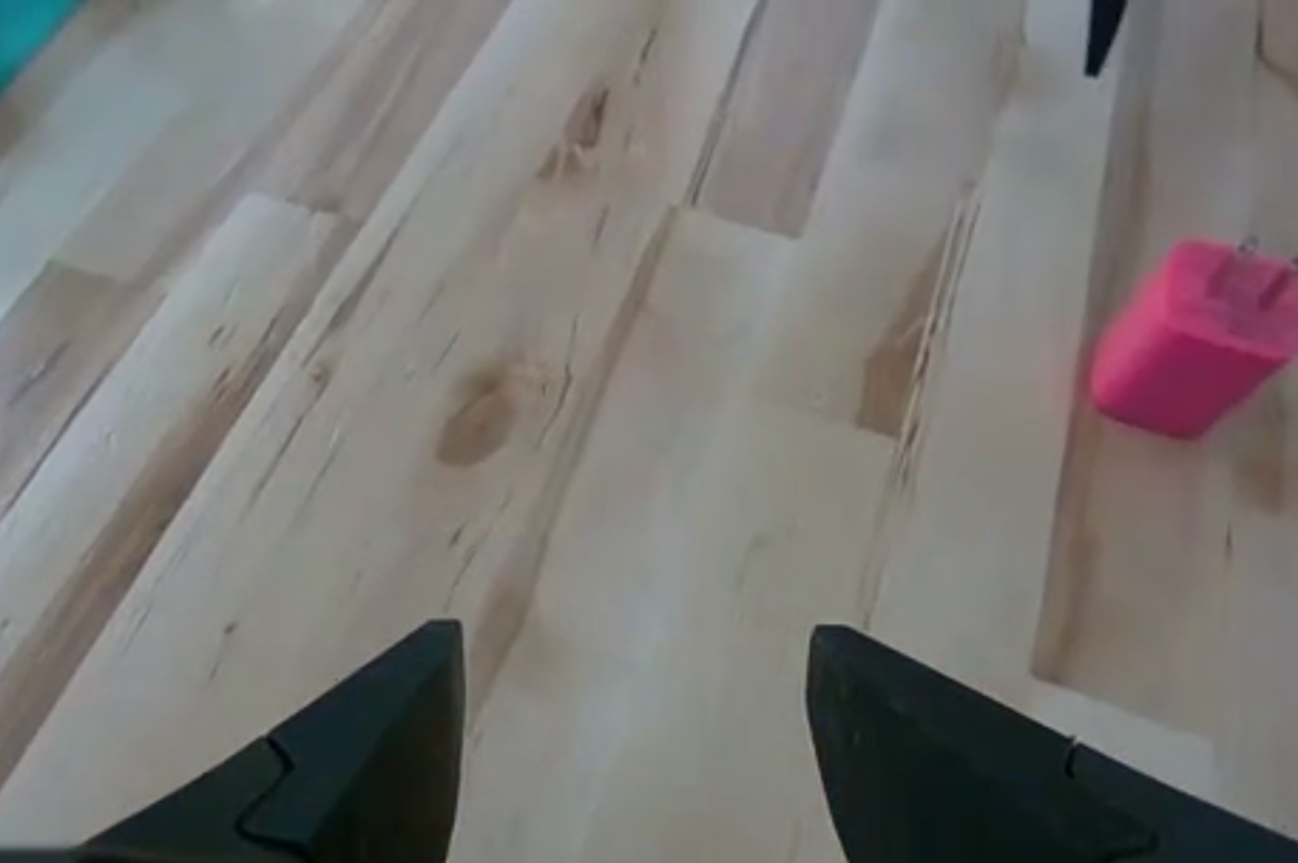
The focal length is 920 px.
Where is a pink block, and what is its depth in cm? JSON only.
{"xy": [1214, 325], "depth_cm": 22.7}
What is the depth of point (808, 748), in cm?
21.8
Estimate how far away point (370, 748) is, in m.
0.07
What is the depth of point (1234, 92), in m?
0.32
